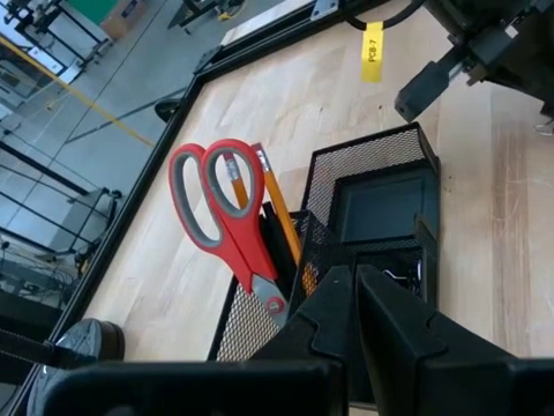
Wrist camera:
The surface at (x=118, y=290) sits 21.1 inches from the camera.
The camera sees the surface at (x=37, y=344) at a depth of 17.9 inches.
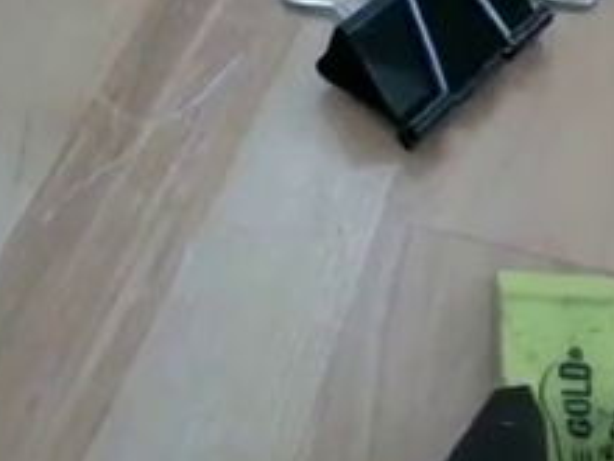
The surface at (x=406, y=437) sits 3.3 inches from the camera.
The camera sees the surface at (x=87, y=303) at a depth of 3.6 inches.
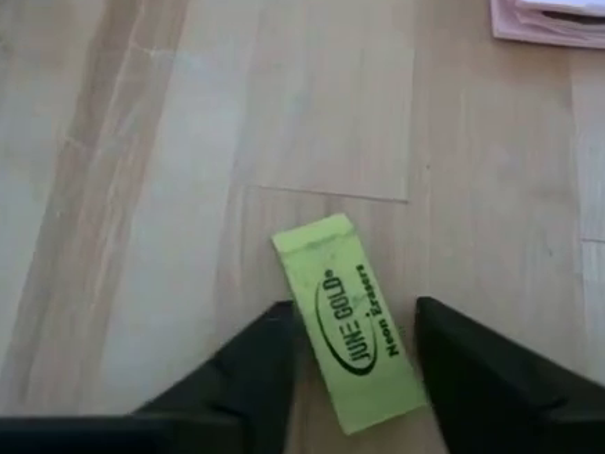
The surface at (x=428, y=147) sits 4.6 inches from the camera.
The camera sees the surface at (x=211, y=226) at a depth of 4.4 inches.
